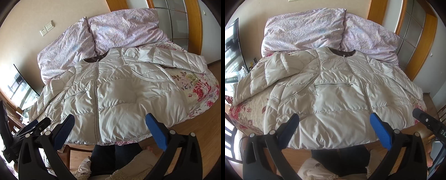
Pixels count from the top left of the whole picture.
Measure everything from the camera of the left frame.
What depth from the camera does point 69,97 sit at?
325 mm

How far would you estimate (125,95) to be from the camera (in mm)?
245

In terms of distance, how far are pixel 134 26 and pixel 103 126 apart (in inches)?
23.96

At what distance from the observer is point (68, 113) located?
0.266 m

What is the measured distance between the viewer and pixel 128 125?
0.179m

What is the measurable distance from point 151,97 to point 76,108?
243 millimetres

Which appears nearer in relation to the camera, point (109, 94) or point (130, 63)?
point (109, 94)

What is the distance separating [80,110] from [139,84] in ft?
0.697

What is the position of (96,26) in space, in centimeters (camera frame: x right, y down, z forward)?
(-10.0, -45.5, 48.0)

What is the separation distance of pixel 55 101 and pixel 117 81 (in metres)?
0.311

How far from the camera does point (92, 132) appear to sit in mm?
198

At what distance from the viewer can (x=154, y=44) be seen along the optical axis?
1.589 feet

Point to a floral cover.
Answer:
(200,88)

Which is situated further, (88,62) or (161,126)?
(88,62)

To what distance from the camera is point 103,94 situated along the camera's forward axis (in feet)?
0.874

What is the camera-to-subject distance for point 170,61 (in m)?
0.282

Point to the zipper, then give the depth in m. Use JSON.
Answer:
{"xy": [96, 97], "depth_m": 0.275}

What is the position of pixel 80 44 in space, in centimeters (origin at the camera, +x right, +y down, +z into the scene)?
(-22.0, -33.2, 53.2)

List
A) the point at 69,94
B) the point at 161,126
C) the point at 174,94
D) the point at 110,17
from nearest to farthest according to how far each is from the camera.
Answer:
the point at 161,126
the point at 174,94
the point at 69,94
the point at 110,17
